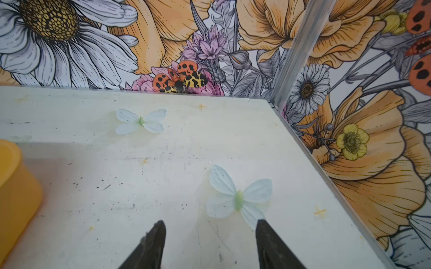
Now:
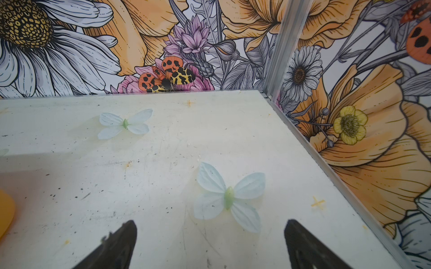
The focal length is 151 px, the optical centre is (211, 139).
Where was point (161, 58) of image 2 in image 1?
[177, 61]
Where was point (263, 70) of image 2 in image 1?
[272, 81]
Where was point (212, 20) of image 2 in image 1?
[229, 31]
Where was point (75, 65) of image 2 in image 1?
[95, 60]
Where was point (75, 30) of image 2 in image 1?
[99, 28]
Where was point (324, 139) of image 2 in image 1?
[326, 153]
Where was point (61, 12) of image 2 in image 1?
[89, 10]
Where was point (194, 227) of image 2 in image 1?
[207, 224]
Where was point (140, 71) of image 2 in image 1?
[156, 72]
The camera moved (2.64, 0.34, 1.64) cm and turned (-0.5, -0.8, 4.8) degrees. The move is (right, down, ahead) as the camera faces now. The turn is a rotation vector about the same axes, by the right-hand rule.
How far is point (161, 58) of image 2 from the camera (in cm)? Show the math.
Same point in image 1: (177, 61)
Lens distortion: small, but non-square pixels can throw off triangulation
Estimated depth ≈ 37.7 cm
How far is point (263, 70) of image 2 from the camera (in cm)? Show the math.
Same point in image 1: (272, 81)
Lens distortion: small
Corrected for the turn = (272, 81) rotated by (0.5, 0.8, -4.8) degrees = (270, 74)
Parallax in x = 270 - 263 = 7 px, too small to triangulate
Estimated depth ≈ 44.7 cm
